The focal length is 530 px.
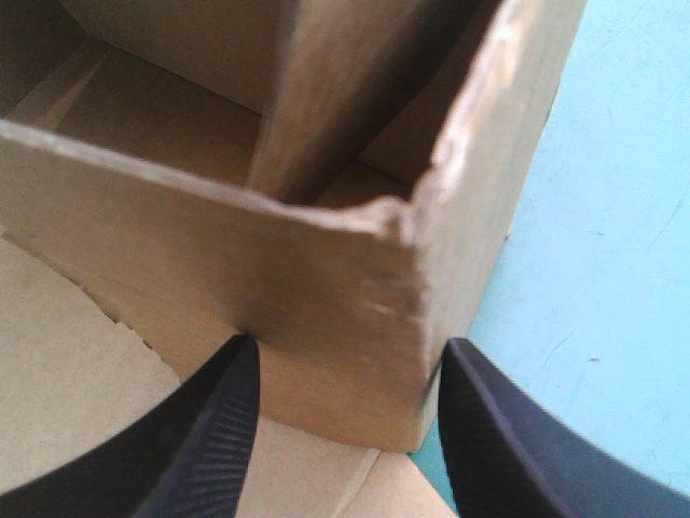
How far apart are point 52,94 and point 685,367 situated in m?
0.327

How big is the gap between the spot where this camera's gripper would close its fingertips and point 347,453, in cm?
9.8

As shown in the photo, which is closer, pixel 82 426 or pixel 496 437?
pixel 496 437

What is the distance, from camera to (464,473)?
0.102 meters

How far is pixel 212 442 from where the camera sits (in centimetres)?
8.5

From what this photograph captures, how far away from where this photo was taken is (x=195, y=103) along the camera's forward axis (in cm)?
27.9

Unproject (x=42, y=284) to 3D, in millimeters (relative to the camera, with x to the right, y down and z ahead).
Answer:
(-143, 24, 256)

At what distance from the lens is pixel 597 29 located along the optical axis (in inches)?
11.06

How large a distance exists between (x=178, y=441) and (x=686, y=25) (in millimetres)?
313

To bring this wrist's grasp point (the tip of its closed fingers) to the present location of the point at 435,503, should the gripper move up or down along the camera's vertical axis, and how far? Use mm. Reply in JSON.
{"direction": "down", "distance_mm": 66}

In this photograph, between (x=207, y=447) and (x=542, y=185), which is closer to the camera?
(x=207, y=447)

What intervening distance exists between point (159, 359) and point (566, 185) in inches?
7.77

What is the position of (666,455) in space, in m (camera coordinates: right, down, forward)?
(0.116, 0.080, 0.193)

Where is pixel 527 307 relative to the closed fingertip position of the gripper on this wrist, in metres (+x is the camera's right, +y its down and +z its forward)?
(0.075, -0.002, 0.100)

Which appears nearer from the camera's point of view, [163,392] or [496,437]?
[496,437]

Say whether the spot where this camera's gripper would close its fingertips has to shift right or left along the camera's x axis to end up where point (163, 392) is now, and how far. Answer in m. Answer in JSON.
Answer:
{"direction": "left", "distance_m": 0.077}

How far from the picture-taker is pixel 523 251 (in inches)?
9.17

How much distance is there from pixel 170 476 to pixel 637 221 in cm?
22.6

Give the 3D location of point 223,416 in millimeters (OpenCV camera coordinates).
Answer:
(-20, 31, 91)

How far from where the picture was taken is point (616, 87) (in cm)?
26.4

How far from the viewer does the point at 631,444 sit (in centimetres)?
19.6

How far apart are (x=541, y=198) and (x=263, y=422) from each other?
0.156 m

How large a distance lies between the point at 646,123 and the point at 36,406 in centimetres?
30.3

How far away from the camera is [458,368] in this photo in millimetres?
105

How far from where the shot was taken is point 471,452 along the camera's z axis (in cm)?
9.6
